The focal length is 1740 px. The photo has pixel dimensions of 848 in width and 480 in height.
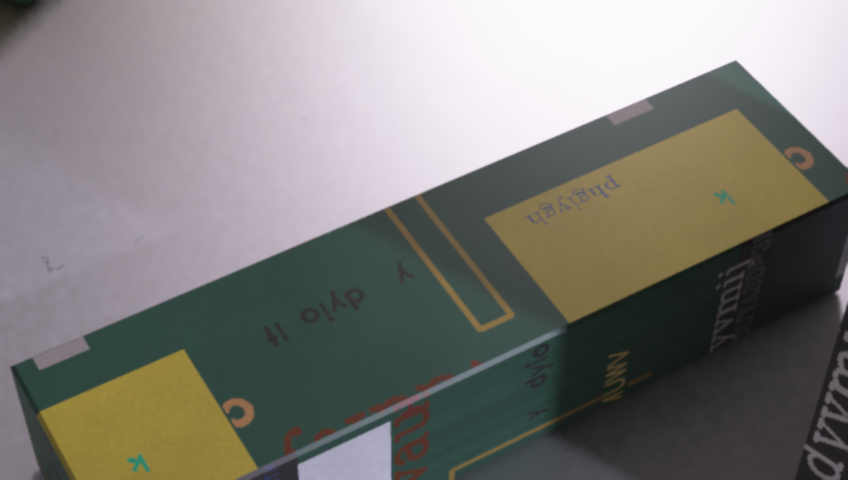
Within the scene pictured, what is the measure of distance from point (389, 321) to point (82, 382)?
60 millimetres

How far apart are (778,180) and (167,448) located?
0.461 ft

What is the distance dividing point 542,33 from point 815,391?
0.415ft

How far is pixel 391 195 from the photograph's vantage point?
16.25 inches

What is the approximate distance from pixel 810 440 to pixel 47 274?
174 mm

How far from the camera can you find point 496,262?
353 mm

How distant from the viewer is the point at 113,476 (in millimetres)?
318

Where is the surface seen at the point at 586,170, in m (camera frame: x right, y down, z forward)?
(0.035, -0.015, 0.370)

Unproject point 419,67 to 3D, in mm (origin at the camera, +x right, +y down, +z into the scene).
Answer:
(-1, -44, 442)

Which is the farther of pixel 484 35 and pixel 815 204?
pixel 484 35

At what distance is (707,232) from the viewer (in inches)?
14.12

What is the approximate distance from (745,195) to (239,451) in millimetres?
121

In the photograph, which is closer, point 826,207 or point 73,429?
point 73,429

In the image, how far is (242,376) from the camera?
33.3cm

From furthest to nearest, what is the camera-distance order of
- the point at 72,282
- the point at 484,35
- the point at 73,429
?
the point at 484,35
the point at 72,282
the point at 73,429

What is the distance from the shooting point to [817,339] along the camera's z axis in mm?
385

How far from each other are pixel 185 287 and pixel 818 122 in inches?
6.32

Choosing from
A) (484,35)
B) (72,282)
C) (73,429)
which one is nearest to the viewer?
(73,429)

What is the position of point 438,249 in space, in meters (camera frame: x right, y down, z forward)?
(0.003, 0.002, 0.355)

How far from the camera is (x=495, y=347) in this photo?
0.338 m

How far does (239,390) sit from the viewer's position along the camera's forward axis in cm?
33.1

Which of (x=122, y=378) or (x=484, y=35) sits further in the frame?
(x=484, y=35)

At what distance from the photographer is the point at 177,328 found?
341mm
